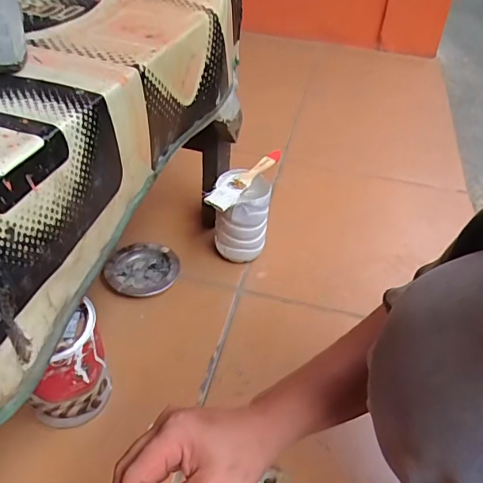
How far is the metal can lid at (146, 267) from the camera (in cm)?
71.5
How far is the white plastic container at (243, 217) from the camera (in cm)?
73.6
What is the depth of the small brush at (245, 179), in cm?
69.9
